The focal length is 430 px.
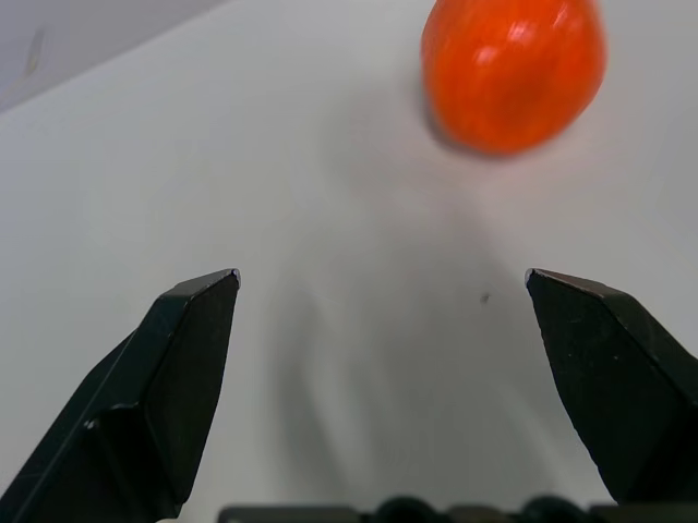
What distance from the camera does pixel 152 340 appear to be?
68 mm

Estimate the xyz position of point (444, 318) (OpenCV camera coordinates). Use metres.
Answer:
(0.034, 0.020, 0.154)

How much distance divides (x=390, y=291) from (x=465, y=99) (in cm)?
7.7

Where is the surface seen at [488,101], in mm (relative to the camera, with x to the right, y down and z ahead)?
(52, -60, 158)

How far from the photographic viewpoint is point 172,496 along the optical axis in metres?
0.069

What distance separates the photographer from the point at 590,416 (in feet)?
0.255

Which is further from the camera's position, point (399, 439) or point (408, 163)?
point (408, 163)

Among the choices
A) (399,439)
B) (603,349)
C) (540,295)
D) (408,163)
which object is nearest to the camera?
(603,349)

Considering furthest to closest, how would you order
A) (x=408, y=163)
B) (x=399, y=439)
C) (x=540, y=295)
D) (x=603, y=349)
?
(x=408, y=163), (x=399, y=439), (x=540, y=295), (x=603, y=349)

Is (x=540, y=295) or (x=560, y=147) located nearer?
(x=540, y=295)

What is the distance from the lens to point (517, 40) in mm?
145

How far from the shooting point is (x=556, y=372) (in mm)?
90

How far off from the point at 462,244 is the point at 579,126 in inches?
2.83

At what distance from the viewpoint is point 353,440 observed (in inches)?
5.69

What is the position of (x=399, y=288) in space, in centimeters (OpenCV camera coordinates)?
(2.0, 1.0, 16.6)

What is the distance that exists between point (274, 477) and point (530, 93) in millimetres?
162

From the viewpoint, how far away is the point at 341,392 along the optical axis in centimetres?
15.3

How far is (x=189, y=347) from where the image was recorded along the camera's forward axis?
0.242ft

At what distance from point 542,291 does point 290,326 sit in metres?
0.099

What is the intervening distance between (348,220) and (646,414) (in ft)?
0.448

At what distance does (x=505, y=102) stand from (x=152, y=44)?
0.262 m

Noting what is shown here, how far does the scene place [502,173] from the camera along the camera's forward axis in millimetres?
177

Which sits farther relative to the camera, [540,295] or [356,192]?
[356,192]
